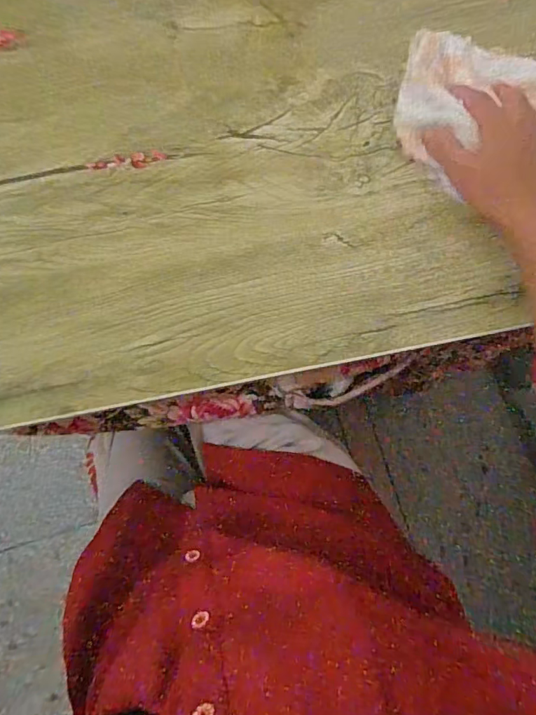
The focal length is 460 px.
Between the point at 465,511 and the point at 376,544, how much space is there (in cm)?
8.8

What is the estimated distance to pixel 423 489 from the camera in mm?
449

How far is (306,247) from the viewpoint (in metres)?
0.406

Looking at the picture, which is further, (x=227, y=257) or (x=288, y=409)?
(x=288, y=409)

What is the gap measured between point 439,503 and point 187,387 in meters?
0.257

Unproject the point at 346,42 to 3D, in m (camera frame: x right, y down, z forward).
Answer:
(0.077, -0.313, 0.442)

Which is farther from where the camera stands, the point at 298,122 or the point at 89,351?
the point at 298,122

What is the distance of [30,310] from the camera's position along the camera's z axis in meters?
0.384

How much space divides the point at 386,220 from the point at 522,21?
26.7 cm

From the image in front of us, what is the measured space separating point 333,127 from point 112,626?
510 mm

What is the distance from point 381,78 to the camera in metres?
0.441

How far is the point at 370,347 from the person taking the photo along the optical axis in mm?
394

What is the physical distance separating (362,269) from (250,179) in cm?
13.1

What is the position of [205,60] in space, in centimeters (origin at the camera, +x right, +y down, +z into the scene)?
(-6.1, -29.0, 43.1)

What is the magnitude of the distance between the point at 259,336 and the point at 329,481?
7.17 inches

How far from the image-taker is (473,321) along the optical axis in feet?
1.299

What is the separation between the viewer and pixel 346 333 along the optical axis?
395 millimetres

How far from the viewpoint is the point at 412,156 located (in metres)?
0.422

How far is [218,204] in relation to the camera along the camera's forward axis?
406 mm

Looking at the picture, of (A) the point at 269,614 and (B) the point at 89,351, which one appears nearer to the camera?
(B) the point at 89,351

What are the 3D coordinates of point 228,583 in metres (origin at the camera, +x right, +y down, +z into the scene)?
(-0.039, 0.217, 0.463)
